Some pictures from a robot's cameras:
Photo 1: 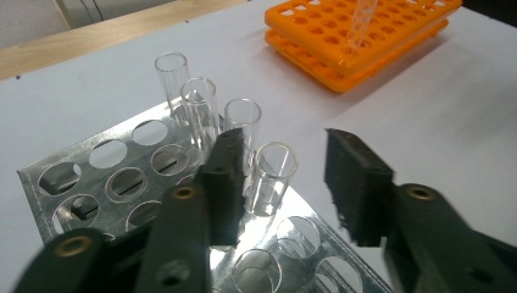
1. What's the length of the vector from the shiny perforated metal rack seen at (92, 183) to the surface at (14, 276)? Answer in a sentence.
The vector from the shiny perforated metal rack seen at (92, 183) to the surface at (14, 276) has a length of 10.3 cm.
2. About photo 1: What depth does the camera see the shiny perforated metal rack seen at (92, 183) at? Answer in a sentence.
The image puts the shiny perforated metal rack seen at (92, 183) at a depth of 12.5 cm.
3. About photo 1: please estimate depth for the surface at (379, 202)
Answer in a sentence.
The scene depth at the surface at (379, 202) is 7.6 cm.
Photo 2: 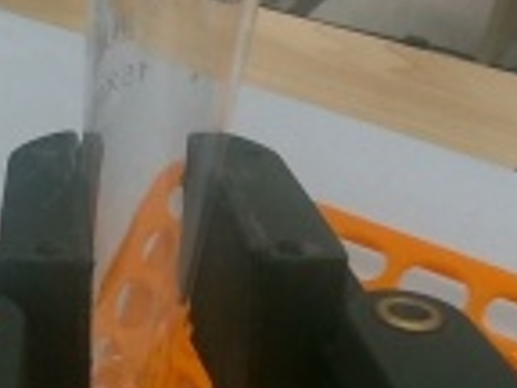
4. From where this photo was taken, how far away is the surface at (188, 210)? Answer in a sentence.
In this image, the depth of the surface at (188, 210) is roughly 8.4 cm.
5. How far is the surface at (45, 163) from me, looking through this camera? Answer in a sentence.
The range from the camera to the surface at (45, 163) is 9.1 cm.
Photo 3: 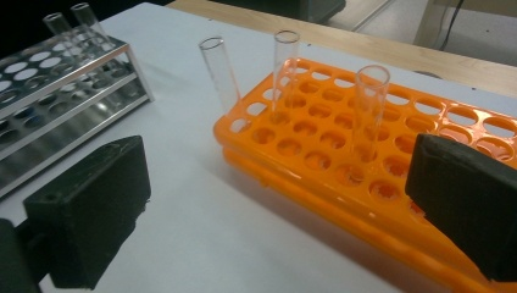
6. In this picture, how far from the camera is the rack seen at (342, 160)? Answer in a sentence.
The depth of the rack seen at (342, 160) is 17.6 cm.
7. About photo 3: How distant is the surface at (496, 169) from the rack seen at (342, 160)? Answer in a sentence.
Taking depth into account, the rack seen at (342, 160) and the surface at (496, 169) are 11.4 cm apart.
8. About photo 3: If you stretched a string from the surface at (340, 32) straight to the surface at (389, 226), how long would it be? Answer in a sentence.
The real-world distance between the surface at (340, 32) and the surface at (389, 226) is approximately 37.1 cm.
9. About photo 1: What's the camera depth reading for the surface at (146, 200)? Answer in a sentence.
The surface at (146, 200) sits 12.1 cm from the camera.
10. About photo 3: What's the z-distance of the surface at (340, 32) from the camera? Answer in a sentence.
The scene depth at the surface at (340, 32) is 43.3 cm.
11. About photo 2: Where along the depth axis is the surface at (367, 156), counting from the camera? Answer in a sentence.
From the look of it, the surface at (367, 156) is 34.4 cm from the camera.
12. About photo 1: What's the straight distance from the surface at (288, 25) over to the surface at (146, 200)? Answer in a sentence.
distance from the surface at (288, 25) to the surface at (146, 200) is roughly 22.9 cm
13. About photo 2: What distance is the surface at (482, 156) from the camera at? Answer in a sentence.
Relative to the camera, the surface at (482, 156) sits at a depth of 38.2 cm.
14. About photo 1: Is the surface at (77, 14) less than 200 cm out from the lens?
yes
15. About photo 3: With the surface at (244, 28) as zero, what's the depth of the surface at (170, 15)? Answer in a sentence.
The depth of the surface at (170, 15) exceeds that of the surface at (244, 28) by 6.7 cm.
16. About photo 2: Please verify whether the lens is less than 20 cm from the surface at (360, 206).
no
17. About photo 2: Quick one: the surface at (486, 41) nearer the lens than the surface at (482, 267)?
no
